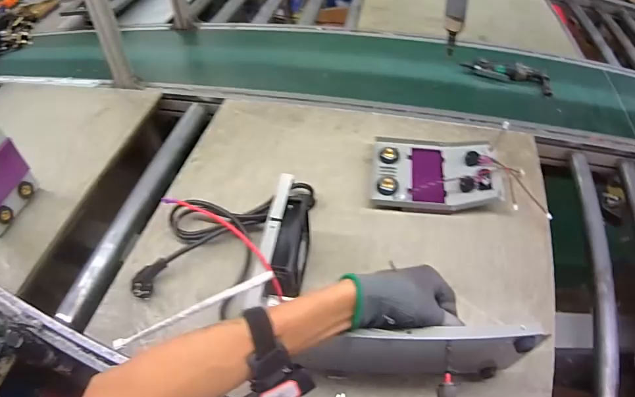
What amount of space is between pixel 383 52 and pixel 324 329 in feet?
2.78

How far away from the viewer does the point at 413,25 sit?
1.10m

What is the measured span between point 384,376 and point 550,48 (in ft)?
3.53

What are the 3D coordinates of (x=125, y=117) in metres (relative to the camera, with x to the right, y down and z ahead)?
(-0.458, -0.190, 0.880)

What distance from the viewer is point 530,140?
786 millimetres

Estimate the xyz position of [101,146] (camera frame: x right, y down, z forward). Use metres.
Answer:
(-0.484, -0.109, 0.813)

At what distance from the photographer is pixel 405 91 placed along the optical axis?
93.2 cm

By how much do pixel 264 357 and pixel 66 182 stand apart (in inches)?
25.56

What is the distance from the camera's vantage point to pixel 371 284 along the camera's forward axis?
37.6 cm

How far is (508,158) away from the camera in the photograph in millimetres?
737

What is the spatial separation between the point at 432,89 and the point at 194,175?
1.912 feet

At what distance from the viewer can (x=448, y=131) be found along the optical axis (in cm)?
78.2

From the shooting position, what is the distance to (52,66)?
1.08m

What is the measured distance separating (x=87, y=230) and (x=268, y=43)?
2.383 ft

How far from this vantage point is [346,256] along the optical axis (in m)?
0.62

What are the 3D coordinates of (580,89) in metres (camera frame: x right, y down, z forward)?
(0.714, -0.245, 0.881)

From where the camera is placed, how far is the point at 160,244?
643 mm
